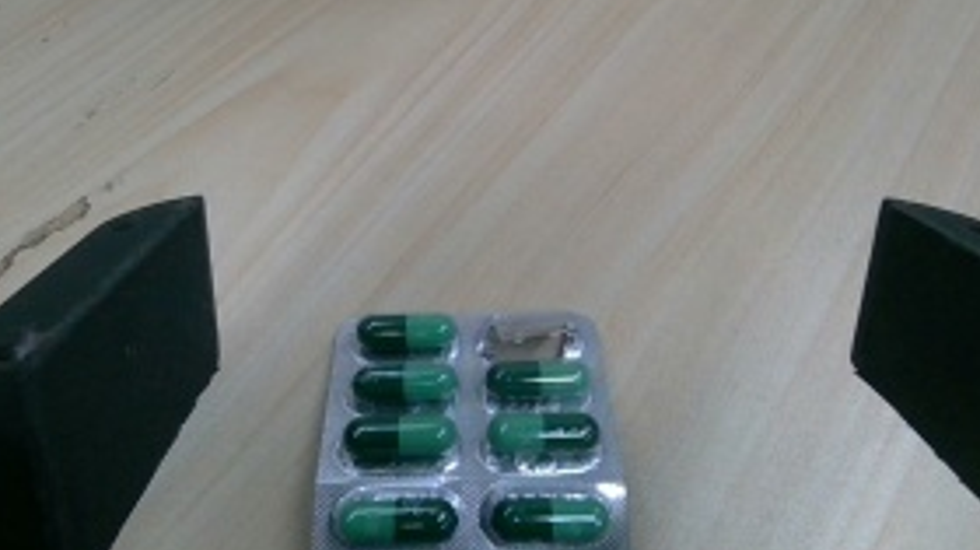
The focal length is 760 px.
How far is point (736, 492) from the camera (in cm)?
15.5
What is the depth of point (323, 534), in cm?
14.3
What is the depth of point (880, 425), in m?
0.163
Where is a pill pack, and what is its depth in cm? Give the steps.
Pixel: (470, 453)
Opposite edges: (320, 457), (617, 457)
Size in pixels = 617 - 320 = 297 px
Real size: about 5.9 cm
Depth = focal length * real size / size in pixels = 760 * 5.9 / 297 = 15.1 cm
